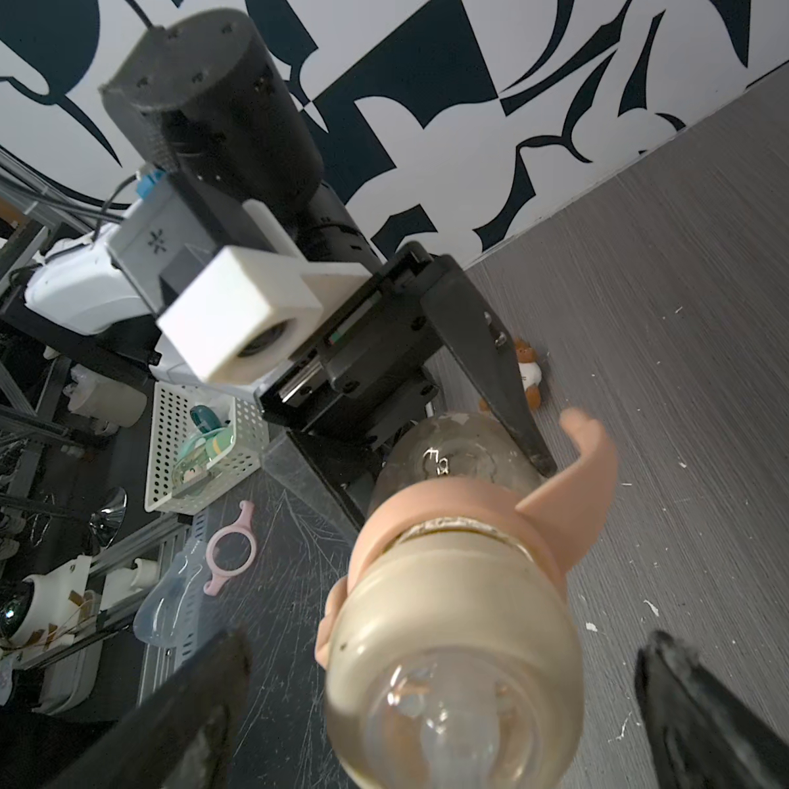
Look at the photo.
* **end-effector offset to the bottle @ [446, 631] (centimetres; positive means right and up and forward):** (-0.2, 1.0, -0.3)
